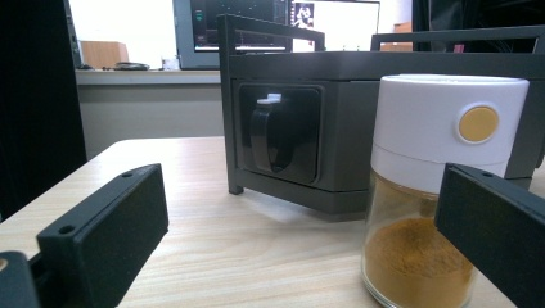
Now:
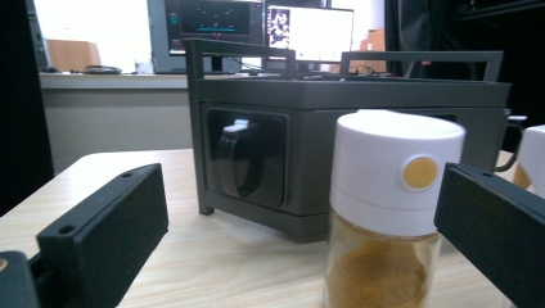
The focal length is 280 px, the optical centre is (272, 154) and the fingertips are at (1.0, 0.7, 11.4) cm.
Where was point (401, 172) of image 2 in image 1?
[457, 123]
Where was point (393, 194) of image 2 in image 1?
[447, 148]
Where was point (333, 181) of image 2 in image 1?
[375, 142]
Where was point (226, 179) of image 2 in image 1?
[259, 153]
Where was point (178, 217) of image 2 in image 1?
[207, 196]
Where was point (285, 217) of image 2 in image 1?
[318, 194]
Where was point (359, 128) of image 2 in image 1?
[407, 80]
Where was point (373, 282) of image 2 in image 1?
[416, 253]
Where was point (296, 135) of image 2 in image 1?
[331, 107]
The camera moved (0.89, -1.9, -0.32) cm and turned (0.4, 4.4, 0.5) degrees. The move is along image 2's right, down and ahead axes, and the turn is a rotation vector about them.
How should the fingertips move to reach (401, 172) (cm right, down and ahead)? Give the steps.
Same point in image 1: (457, 123)
Lens distortion: small
With the camera's turn undone = (457, 123) rotated by (-0.4, -4.4, -0.5) degrees = (427, 125)
Parallax in y = 125 - 172 = -47 px
Pixels from centre = 125 - 154 = -29 px
Depth = (focal length * move down - pixels from centre * move ahead) / parallax = (280 * (-1.9) - (-29) * (-0.32)) / (-47) = (-532 - 9.28) / (-47) = -541.28 / (-47) = 11.5 cm
Right of the camera = (x - centre x) * depth / focal length = (401 - 272) * 11.5 / 280 = 5.3 cm
Down from the camera = (y - centre y) * depth / focal length = (172 - 154) * 11.5 / 280 = 0.7 cm
From the fingertips = (right, down, depth) - fingertips = (5.3, 0.7, 11.5) - (1.0, 0.7, 11.4) = (4.3, 0.0, 0.1) cm
If I closed now, would that point be between the fingertips? maybe
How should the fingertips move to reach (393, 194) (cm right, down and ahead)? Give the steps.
Same point in image 1: (447, 148)
Lens distortion: small
With the camera's turn undone = (447, 148) rotated by (-0.4, -4.4, -0.5) degrees = (418, 149)
Parallax in y = 149 - 194 = -45 px
Pixels from centre = 149 - 154 = -5 px
Depth = (focal length * move down - pixels from centre * move ahead) / parallax = (280 * (-1.9) - (-5) * (-0.32)) / (-45) = (-532 - 1.6) / (-45) = -533.6 / (-45) = 11.9 cm
Right of the camera = (x - centre x) * depth / focal length = (393 - 272) * 11.9 / 280 = 5.1 cm
Down from the camera = (y - centre y) * depth / focal length = (194 - 154) * 11.9 / 280 = 1.7 cm
From the fingertips = (right, down, depth) - fingertips = (5.1, 1.7, 11.9) - (1.0, 0.7, 11.4) = (4.1, 1.0, 0.5) cm
If I closed now, would that point be between the fingertips? maybe
